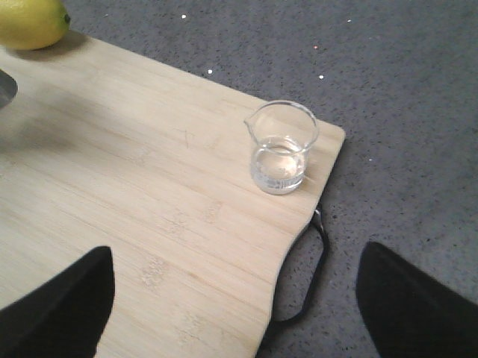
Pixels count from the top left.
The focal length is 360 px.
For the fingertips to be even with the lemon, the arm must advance 26.9 cm.
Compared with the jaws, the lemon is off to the left.
